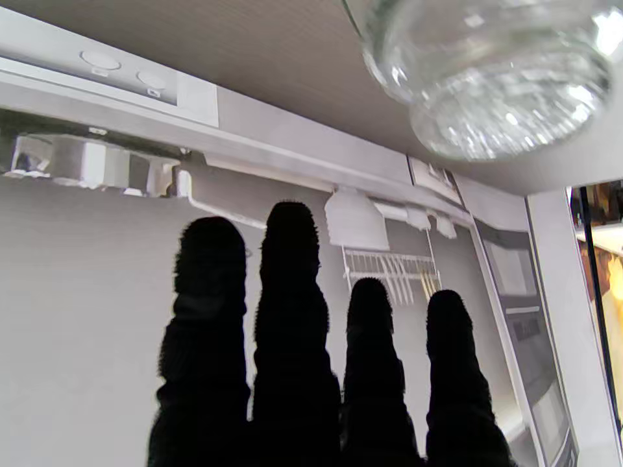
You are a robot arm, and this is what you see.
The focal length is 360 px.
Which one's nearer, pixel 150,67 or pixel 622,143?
pixel 150,67

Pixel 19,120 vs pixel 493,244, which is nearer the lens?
pixel 19,120

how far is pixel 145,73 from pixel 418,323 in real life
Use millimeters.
around 450 millimeters

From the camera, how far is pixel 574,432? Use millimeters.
around 712 millimeters

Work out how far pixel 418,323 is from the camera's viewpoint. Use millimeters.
around 502 millimeters

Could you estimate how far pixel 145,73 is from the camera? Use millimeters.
around 364 millimeters

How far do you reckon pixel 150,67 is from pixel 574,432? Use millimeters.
around 1008 millimeters

